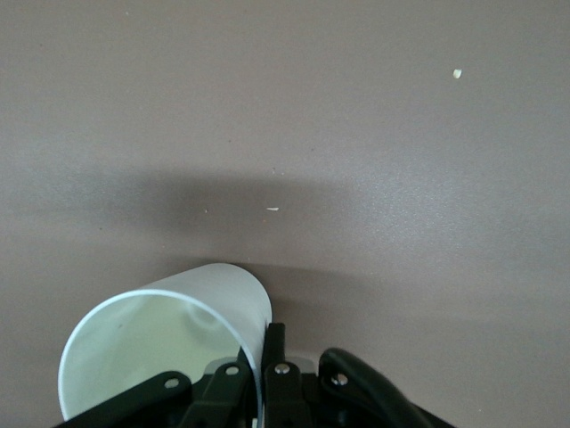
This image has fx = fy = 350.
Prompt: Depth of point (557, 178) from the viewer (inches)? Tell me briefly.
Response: Looking through the camera, point (557, 178) is about 7.4 inches away.

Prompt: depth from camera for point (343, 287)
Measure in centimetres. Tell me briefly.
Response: The camera is separated from point (343, 287) by 19.6 centimetres.

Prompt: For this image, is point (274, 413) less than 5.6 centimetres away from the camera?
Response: No.

